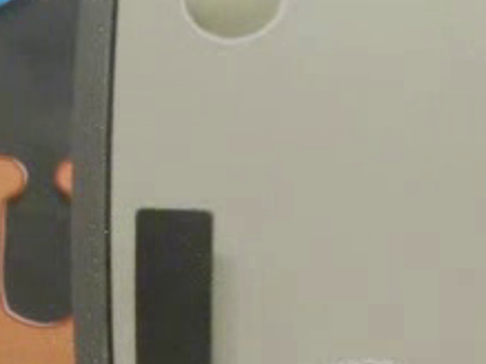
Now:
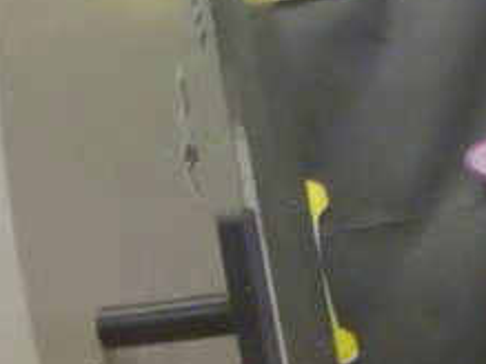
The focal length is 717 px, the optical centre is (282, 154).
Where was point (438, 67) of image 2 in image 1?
out of view
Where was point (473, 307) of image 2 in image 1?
out of view
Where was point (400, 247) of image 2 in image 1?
out of view
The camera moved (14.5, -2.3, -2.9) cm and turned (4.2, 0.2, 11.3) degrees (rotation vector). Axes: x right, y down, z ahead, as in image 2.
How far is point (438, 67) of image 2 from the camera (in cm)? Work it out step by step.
Match in image 1: out of view, so can't triangulate
Estimated depth: about 94.1 cm
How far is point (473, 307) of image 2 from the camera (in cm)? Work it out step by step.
Match in image 1: out of view, so can't triangulate
Estimated depth: about 91.2 cm
